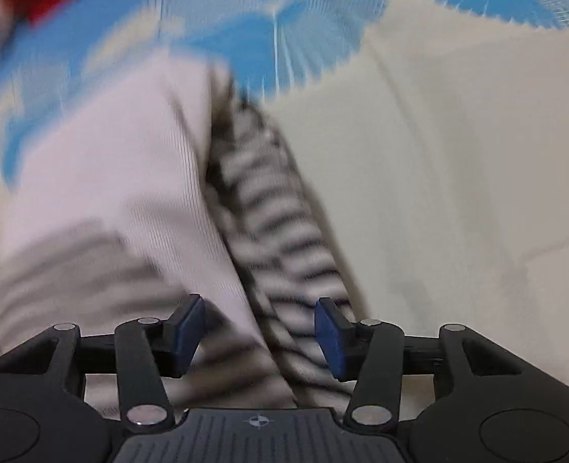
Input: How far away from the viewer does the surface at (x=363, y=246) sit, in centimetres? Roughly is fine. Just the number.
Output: 22
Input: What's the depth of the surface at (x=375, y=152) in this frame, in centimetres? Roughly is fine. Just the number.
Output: 25
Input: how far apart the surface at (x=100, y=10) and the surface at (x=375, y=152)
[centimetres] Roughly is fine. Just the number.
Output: 60
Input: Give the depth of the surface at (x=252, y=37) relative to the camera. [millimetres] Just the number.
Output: 352
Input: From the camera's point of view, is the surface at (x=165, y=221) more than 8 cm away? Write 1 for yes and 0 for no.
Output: 1
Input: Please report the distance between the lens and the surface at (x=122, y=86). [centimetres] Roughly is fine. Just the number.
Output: 19
